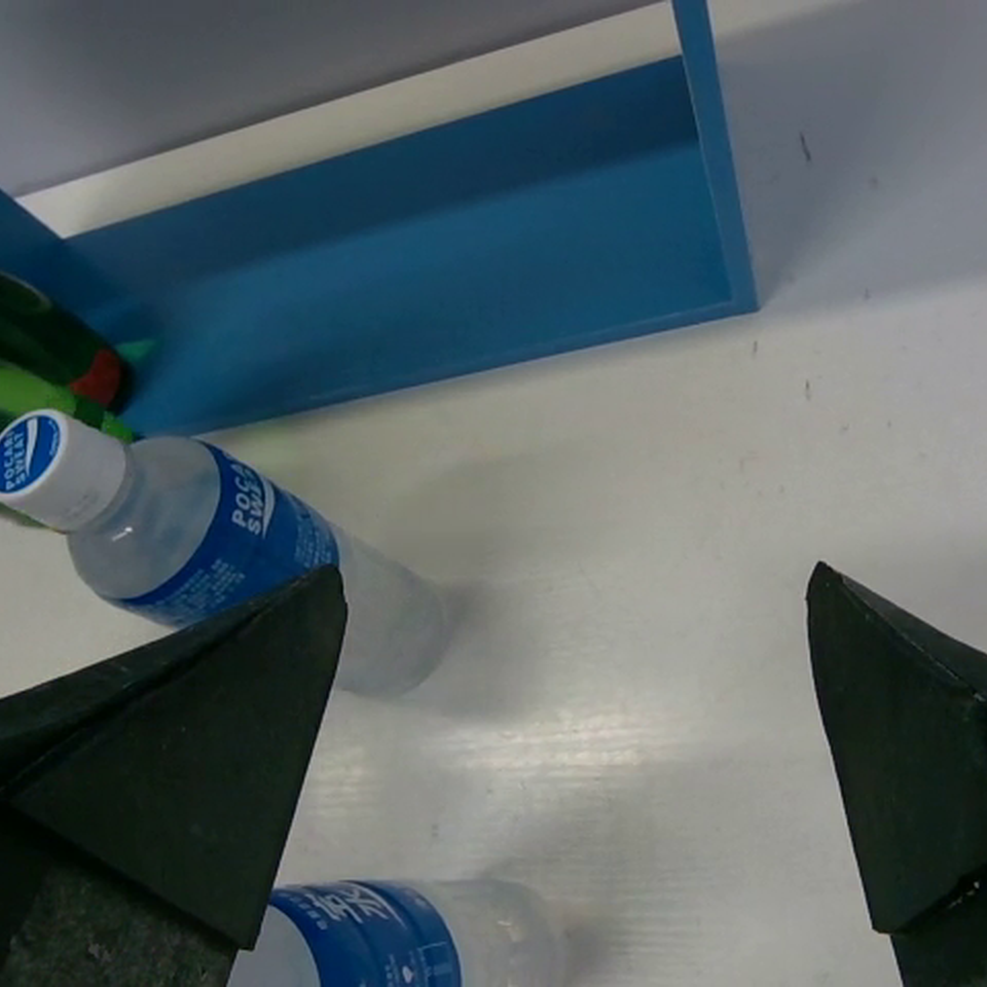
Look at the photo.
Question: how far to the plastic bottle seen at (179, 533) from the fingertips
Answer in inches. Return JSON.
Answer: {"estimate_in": 6.3}

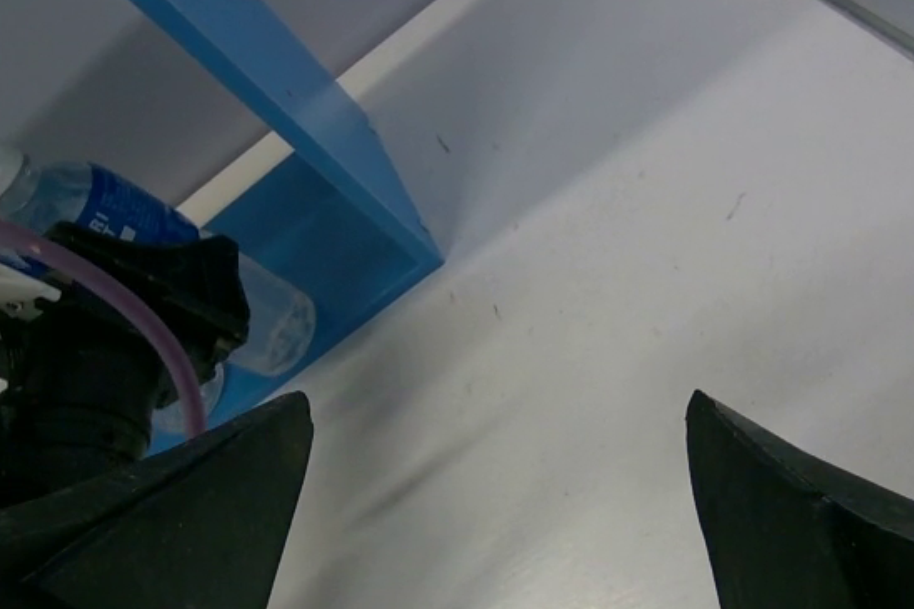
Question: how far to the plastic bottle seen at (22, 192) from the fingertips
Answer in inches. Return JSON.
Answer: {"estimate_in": 11.3}

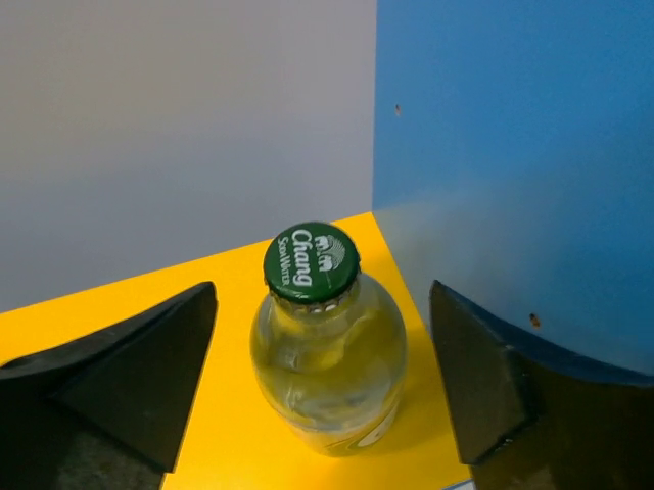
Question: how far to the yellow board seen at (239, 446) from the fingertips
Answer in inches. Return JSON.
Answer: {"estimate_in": 5.4}

